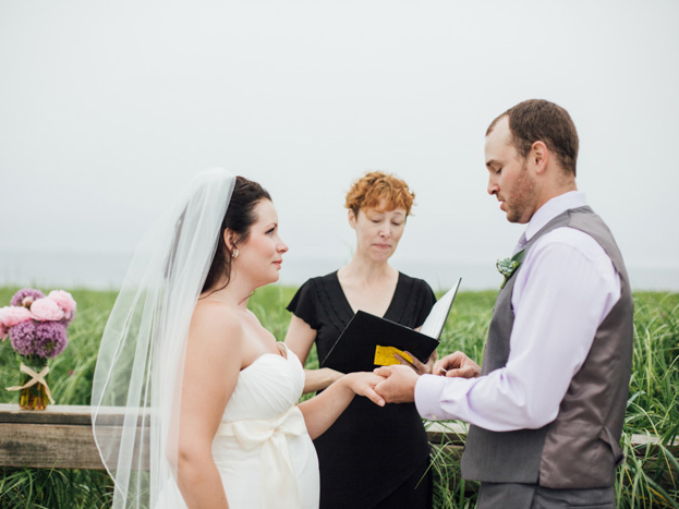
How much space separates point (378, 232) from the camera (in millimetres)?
3474

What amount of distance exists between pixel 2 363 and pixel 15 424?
2.73 metres

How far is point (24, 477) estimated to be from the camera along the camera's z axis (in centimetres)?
333

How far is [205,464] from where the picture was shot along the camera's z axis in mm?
2007

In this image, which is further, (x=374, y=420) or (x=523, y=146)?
(x=374, y=420)

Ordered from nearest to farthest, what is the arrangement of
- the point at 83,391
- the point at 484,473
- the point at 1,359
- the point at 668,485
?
the point at 484,473 → the point at 668,485 → the point at 83,391 → the point at 1,359

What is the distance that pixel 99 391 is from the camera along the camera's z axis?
2332 mm

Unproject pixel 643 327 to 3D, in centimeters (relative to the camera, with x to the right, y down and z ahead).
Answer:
(231, 55, 462)

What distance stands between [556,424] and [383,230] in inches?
69.2

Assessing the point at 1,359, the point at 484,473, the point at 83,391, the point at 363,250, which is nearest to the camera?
the point at 484,473

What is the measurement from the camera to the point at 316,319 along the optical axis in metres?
3.49

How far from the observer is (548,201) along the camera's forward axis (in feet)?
6.95

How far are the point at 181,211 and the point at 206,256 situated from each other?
0.21 metres

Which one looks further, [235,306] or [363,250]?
[363,250]

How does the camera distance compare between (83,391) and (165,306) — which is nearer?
(165,306)

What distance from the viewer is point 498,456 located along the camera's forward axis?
203cm

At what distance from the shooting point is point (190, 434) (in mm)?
1990

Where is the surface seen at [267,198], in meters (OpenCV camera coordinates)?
(-0.31, -0.24, 2.55)

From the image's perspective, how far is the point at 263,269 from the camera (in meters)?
2.45

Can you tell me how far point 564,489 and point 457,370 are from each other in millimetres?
878

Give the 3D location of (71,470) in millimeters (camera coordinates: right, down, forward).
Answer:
(-1602, 1289, 3565)

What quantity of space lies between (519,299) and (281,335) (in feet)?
11.7

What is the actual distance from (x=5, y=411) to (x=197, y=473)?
198cm
